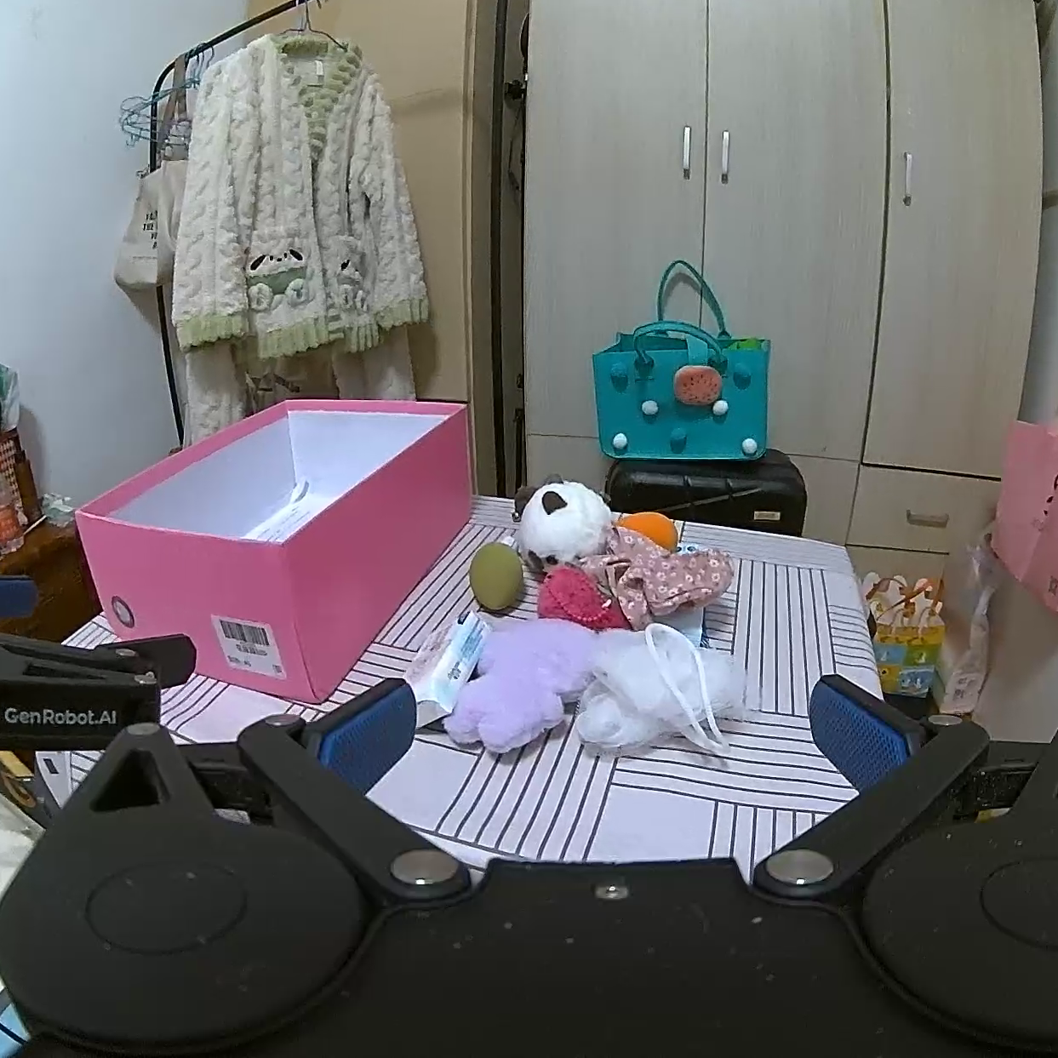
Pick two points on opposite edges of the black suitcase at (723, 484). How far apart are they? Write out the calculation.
Real span ≈ 35.4 cm
Edge pixels: (608, 469), (807, 496)
Apparent span = sqrt((807 - 608)^2 + (496 - 469)^2) = 201 px
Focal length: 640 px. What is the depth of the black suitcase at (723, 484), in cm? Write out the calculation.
Depth = focal length * real span / apparent span = 640 * 35.4 / 201 = 112.7 cm
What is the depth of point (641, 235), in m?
1.112
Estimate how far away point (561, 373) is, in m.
1.251
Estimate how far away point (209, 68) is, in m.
0.712
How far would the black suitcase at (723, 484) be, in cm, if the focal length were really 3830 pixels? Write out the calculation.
Depth = focal length * real span / apparent span = 3830 * 35.4 / 201 = 674.5 cm
